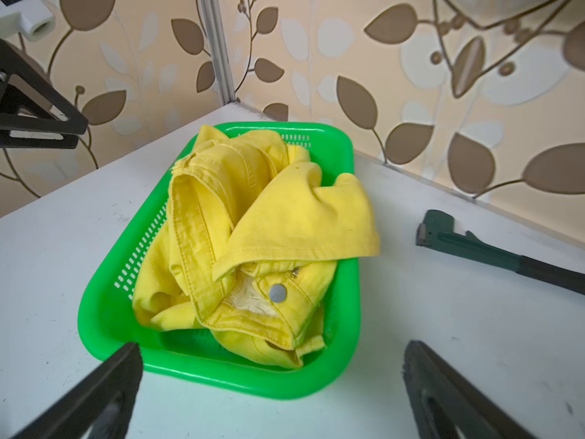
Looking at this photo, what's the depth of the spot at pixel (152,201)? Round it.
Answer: The depth is 13 in.
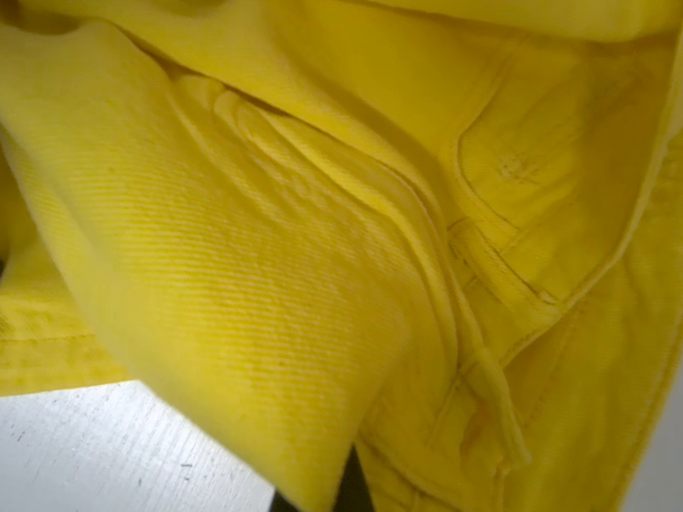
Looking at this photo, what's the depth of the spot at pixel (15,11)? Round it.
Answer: The depth is 4 in.
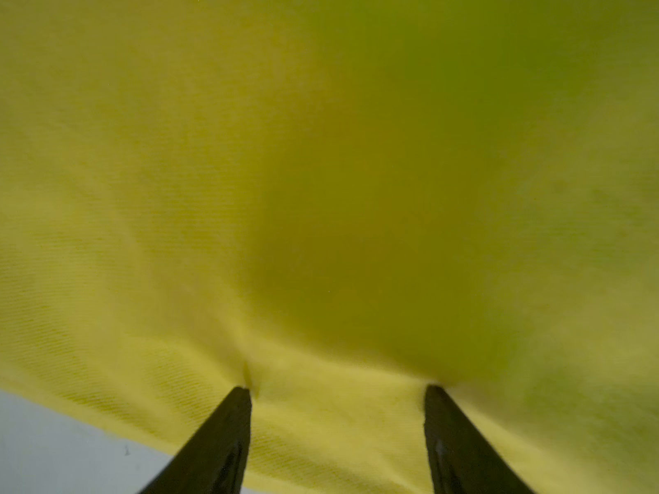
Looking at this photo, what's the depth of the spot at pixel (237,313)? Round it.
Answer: The depth is 4 in.
